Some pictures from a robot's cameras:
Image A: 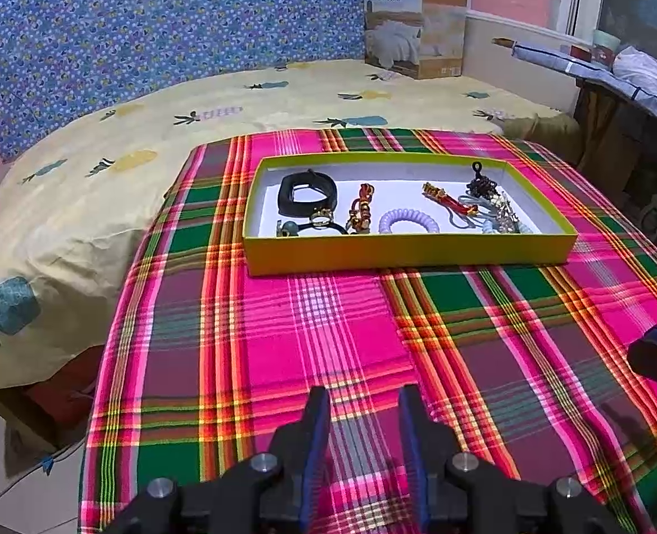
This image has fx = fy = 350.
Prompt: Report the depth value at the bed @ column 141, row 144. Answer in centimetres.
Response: Close to 73.0 cm.

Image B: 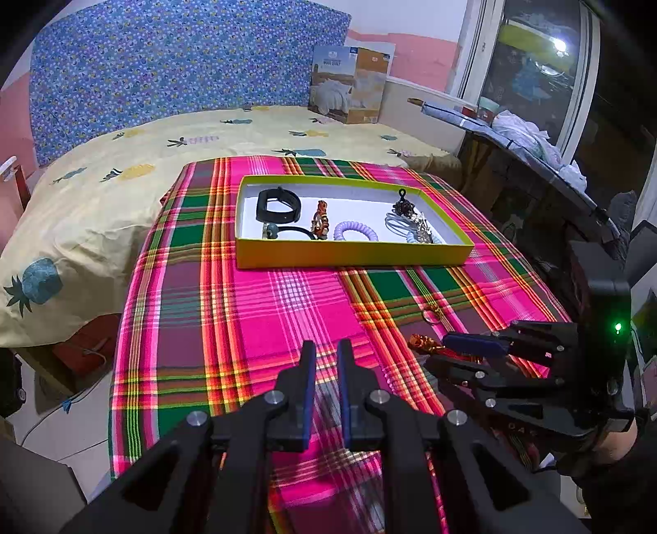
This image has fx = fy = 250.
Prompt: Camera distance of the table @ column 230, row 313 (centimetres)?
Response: Looks like 19.0 cm.

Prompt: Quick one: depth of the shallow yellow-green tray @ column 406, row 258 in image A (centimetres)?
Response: The shallow yellow-green tray @ column 406, row 258 in image A sits about 24.9 cm away.

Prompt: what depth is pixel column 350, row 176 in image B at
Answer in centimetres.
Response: The depth is 43.9 cm.

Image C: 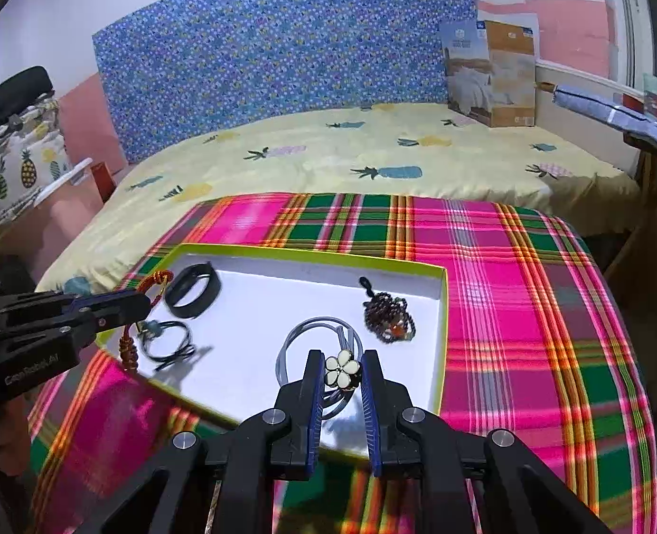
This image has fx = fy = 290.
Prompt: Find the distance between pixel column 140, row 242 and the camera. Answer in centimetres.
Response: Pixel column 140, row 242 sits about 53.9 cm away.

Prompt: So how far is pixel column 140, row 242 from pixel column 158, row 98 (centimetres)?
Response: My estimate is 102.9 cm.

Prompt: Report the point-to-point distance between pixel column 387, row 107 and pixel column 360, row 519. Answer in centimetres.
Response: approx 149.1 cm

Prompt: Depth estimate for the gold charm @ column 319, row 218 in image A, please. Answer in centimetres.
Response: It's roughly 30.4 cm from the lens.

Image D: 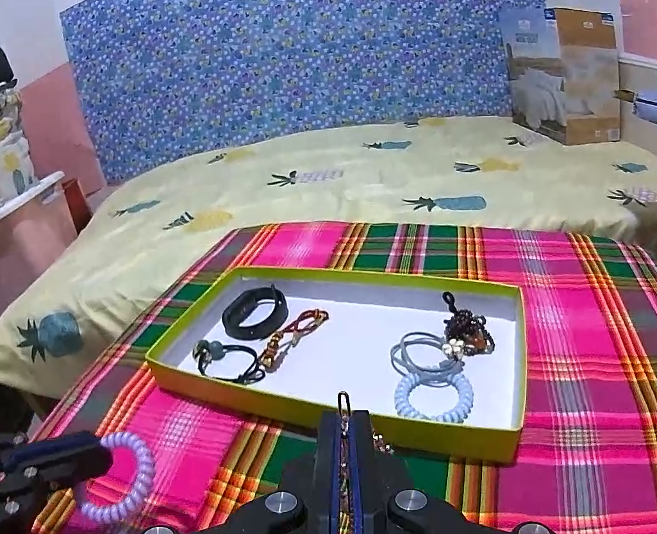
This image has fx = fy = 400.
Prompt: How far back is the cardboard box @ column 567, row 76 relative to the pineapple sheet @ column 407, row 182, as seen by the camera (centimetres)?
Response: The gap is 14.9 cm.

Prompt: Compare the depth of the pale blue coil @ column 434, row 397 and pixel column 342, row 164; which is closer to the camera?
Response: The pale blue coil @ column 434, row 397 is in front.

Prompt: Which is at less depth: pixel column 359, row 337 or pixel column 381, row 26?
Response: Should be pixel column 359, row 337.

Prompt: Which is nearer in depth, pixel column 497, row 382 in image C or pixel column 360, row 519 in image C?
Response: Going with pixel column 360, row 519 in image C.

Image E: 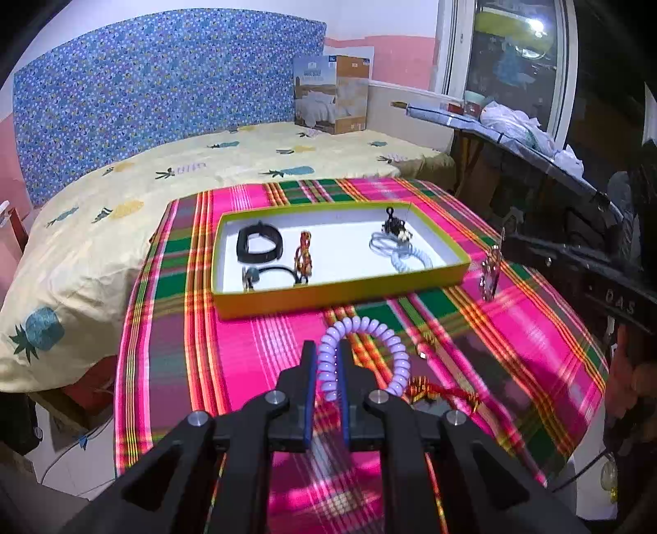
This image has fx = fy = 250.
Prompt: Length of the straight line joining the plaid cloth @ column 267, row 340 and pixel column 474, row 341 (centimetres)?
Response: approx 20.0 cm

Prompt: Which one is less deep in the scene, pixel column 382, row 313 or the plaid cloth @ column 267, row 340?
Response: That's the plaid cloth @ column 267, row 340.

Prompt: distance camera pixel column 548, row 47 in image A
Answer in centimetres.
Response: About 98.5 cm.

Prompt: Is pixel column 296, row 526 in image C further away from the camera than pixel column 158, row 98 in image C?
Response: no

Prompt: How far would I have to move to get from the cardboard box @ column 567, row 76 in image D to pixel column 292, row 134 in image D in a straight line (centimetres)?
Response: roughly 101.9 cm

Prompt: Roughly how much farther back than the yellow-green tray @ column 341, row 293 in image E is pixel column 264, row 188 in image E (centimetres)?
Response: Pixel column 264, row 188 in image E is 20.1 cm farther back.

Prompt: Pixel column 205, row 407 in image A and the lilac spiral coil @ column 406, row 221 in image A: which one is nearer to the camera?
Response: Pixel column 205, row 407 in image A, it seems.

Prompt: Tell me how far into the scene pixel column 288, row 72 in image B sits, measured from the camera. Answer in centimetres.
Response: Around 116.4 cm.

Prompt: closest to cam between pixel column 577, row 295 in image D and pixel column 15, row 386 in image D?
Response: Pixel column 577, row 295 in image D is in front.

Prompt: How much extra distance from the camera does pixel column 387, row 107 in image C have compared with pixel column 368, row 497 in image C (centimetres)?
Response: Roughly 113.3 cm.

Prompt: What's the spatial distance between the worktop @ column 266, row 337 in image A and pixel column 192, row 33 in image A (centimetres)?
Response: I'd say 141.5 cm.

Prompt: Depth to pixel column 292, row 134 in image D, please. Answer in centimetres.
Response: Depth: 142.5 cm.

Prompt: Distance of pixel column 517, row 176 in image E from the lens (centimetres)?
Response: Somewhere near 92.6 cm.

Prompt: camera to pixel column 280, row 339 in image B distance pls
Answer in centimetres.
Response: It's roughly 18.4 cm from the lens.

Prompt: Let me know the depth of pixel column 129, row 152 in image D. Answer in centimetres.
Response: It's about 141.5 cm away.

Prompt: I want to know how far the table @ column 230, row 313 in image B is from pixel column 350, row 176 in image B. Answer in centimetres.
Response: They're about 35.4 cm apart.

